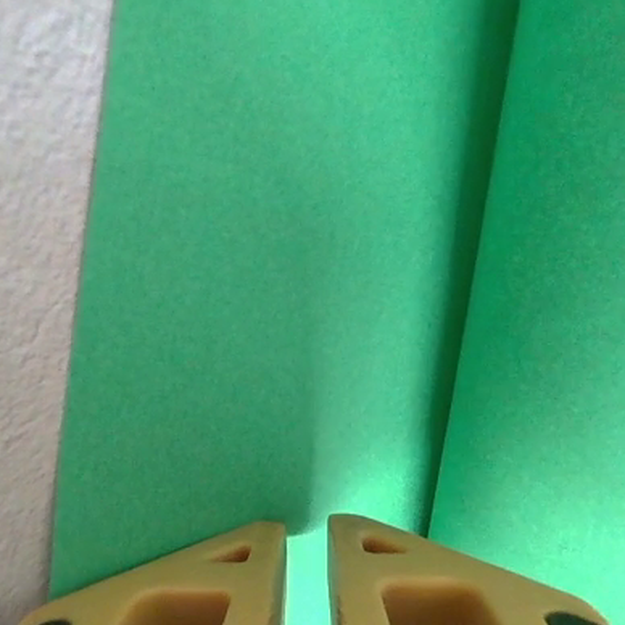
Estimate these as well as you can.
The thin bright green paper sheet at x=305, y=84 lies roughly 7 centimeters from the fingertips.
